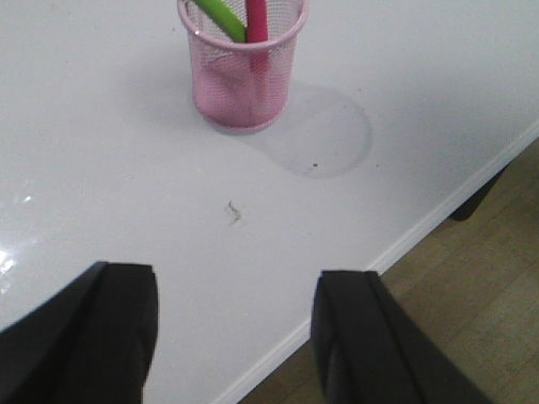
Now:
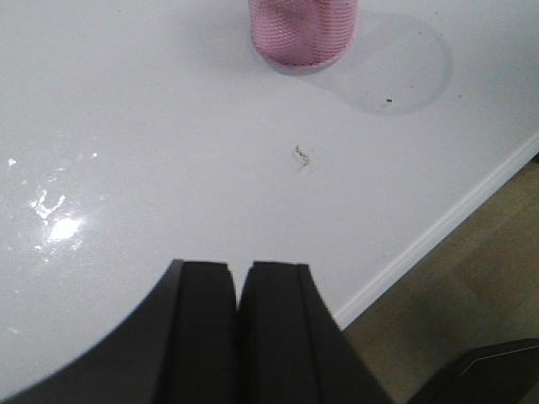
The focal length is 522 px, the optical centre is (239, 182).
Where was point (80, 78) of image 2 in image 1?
[23, 121]
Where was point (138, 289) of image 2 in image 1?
hidden
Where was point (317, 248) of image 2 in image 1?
[243, 300]
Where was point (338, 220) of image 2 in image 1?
[263, 274]
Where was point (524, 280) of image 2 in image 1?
[441, 331]
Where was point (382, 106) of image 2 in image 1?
[309, 169]
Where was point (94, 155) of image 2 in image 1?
[28, 198]
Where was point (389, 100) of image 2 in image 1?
[315, 165]
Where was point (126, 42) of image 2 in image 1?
[72, 90]
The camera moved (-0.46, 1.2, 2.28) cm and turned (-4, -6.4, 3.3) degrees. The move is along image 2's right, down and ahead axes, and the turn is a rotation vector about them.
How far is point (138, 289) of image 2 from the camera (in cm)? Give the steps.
Same point in image 1: hidden, so can't triangulate
Depth by eye: about 33.8 cm
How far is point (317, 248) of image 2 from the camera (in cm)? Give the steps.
Same point in image 1: (243, 300)
Lens distortion: small
Corrected for the turn = (243, 300) rotated by (4, 6.4, -3.3) degrees = (307, 261)
Parallax in y = 261 - 248 = 13 px
Pixels from centre = 261 - 182 = 79 px
Depth = (focal length * move down - pixels from centre * move ahead) / parallax = (522 * 1.2 - 79 * 2.28) / 13 = (626.4 - 180.12) / 13 = 446.28 / 13 = 34.3 cm
